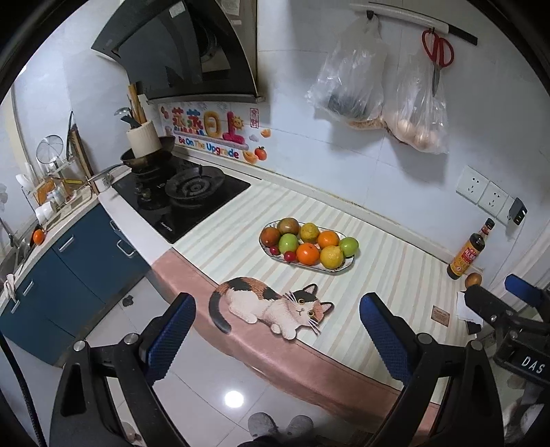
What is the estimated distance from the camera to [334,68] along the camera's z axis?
1.189ft

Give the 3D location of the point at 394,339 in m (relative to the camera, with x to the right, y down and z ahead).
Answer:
(0.051, 0.046, 0.073)

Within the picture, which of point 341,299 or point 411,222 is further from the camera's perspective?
point 411,222

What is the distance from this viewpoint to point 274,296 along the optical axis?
0.512 m

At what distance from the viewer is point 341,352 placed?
1.332 feet

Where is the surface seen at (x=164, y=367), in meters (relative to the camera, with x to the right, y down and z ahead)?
(-0.050, 0.060, 0.071)

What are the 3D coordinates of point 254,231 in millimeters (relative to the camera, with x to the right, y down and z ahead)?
(-71, -7, 668)

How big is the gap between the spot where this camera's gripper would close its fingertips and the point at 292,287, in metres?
0.413

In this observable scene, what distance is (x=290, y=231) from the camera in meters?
0.595

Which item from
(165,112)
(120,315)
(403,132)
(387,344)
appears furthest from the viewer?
(120,315)

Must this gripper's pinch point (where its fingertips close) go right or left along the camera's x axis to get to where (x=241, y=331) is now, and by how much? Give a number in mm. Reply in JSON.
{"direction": "left", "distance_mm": 79}

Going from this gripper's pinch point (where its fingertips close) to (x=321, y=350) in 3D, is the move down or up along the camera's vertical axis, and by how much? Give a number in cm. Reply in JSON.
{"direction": "down", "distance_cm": 22.5}

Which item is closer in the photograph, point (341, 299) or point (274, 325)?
point (274, 325)

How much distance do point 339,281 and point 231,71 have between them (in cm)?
71.8

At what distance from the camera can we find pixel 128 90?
64.1cm

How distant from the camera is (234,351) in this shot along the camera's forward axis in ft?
1.590

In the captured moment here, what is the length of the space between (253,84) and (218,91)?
17.0 centimetres

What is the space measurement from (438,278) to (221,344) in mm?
715

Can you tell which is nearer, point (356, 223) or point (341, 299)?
point (341, 299)

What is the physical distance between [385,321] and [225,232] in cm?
61.6

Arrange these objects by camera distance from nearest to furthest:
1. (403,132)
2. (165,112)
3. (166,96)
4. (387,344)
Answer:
(387,344) < (403,132) < (166,96) < (165,112)

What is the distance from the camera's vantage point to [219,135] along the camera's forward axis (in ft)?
2.868

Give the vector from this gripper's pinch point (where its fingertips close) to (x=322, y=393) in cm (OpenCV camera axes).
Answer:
(9.7, 30.3, 21.3)

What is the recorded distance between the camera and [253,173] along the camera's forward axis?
88.8 centimetres

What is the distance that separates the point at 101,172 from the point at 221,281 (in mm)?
792

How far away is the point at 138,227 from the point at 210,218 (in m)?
0.293

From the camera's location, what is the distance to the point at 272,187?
32.97 inches
